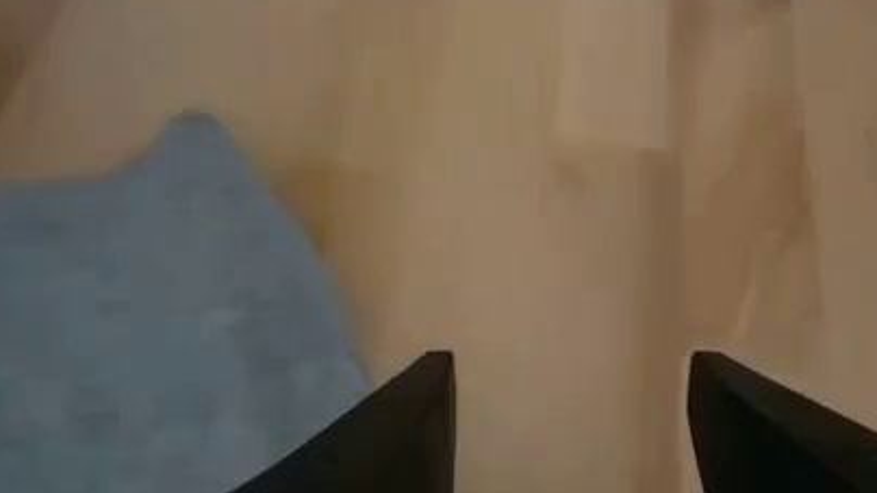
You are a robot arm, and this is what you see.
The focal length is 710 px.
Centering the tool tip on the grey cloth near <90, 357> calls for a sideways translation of 14.5 cm to the left.
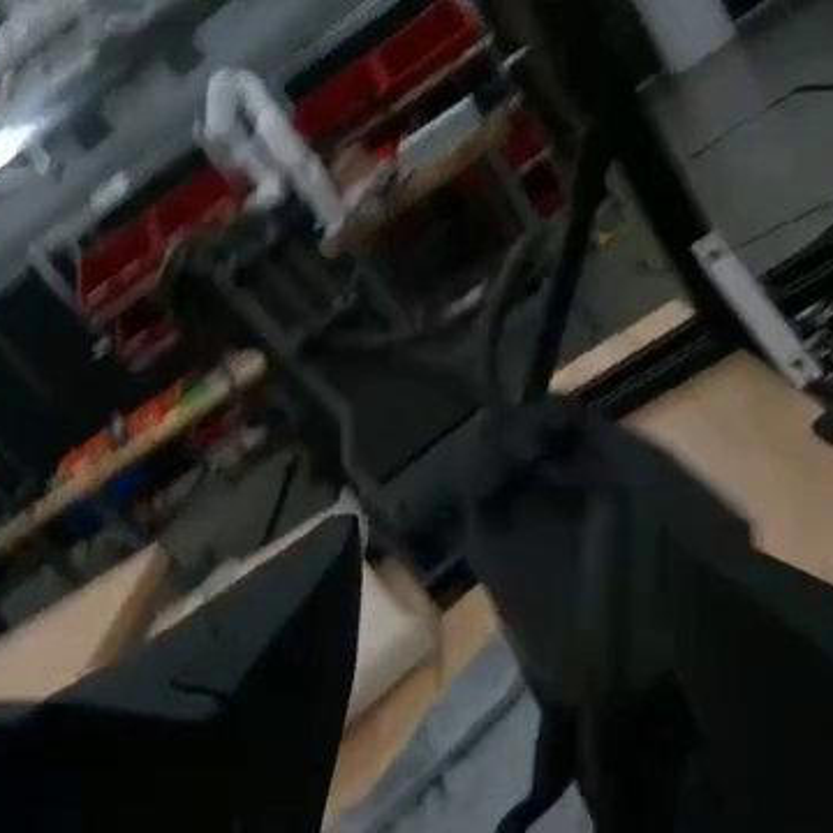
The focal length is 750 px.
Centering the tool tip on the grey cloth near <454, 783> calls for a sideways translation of 1.2 cm to the left.
